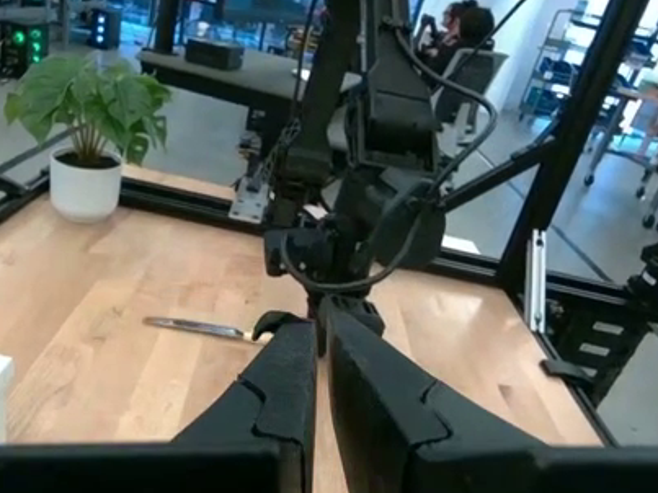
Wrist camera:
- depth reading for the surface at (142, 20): 493.9 cm
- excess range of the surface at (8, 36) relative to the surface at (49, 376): 366.6 cm
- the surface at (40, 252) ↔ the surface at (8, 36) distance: 456.7 cm
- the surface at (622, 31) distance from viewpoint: 70.6 cm
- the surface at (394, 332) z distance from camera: 65.9 cm
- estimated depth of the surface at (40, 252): 60.3 cm
